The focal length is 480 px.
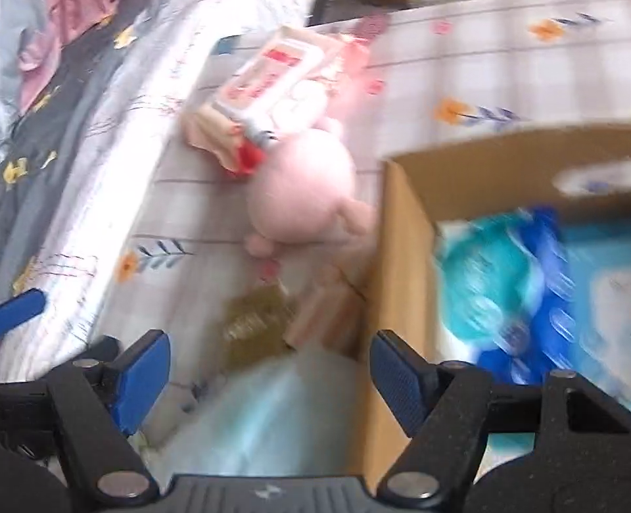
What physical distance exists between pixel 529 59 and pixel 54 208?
579 millimetres

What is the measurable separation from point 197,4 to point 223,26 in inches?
2.47

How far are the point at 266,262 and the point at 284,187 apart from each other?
8.5 centimetres

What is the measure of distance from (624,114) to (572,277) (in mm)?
165

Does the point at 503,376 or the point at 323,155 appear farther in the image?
the point at 323,155

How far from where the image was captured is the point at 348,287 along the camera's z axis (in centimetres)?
33.2

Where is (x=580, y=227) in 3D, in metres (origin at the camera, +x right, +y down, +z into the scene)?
(0.176, -0.016, 0.293)

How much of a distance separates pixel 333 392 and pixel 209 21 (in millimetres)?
575

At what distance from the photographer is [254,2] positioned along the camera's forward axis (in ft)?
2.460

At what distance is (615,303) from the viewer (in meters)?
0.261

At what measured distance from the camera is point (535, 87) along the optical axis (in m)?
0.386

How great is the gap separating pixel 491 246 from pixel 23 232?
559mm

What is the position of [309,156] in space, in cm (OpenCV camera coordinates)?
(-0.4, -7.5, 36.7)

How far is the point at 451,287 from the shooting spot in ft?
0.965

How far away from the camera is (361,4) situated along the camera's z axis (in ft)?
4.224

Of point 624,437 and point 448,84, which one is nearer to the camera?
point 624,437

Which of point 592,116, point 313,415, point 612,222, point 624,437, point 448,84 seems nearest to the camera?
point 624,437

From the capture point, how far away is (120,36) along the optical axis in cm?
71.6

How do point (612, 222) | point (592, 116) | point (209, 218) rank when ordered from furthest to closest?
point (209, 218), point (592, 116), point (612, 222)

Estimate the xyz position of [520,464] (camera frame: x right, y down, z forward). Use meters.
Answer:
(0.030, 0.030, 0.062)

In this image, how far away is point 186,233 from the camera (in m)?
0.486

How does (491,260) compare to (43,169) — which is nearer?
(491,260)

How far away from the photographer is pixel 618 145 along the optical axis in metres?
0.233
